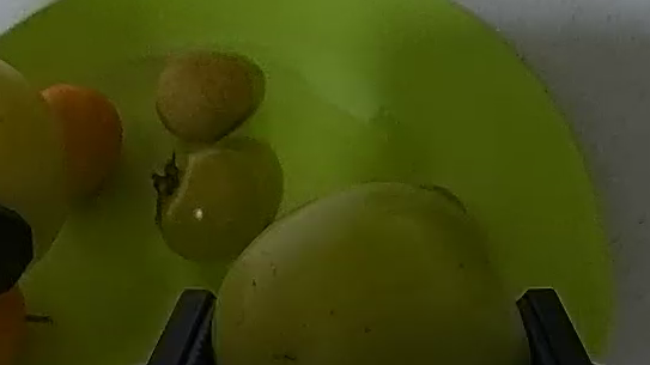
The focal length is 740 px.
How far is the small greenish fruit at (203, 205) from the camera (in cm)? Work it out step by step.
True size ≈ 3.3 cm
Edges: (157, 218), (281, 186)
Size in the image = sqrt((281 - 157)^2 + (218 - 186)^2) = 128 px
Distance from the camera = focal length * true size / size in the image = 740 * 3.3 / 128 = 19.1 cm
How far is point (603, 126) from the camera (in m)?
0.207
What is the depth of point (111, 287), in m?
0.189
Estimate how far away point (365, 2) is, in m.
0.221
